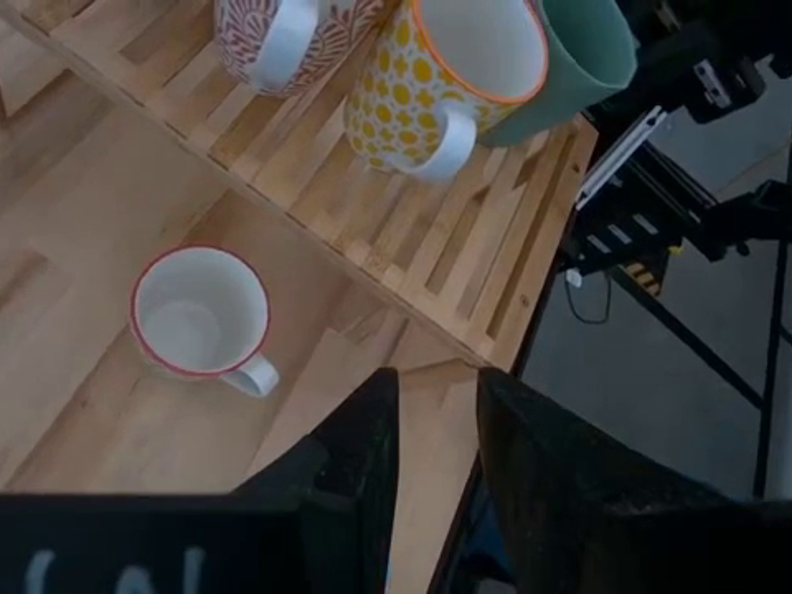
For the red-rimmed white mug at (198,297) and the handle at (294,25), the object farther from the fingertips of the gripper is the red-rimmed white mug.
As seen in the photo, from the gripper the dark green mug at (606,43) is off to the right.
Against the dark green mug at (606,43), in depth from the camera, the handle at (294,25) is closer.
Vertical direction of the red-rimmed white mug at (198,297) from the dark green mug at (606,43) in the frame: down
